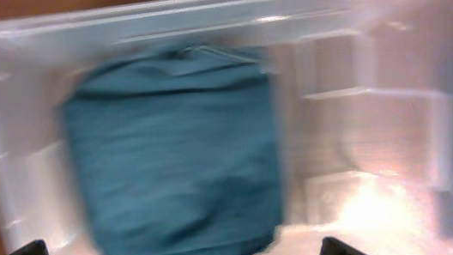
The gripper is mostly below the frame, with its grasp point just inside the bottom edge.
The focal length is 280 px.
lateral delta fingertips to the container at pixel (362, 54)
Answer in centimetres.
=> right 20.9
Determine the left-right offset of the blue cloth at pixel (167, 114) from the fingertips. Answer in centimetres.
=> left 1.7
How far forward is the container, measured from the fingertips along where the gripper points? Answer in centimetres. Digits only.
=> 27.8
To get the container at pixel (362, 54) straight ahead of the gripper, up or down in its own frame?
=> up
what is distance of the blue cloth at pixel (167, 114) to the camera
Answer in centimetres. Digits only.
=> 25.2
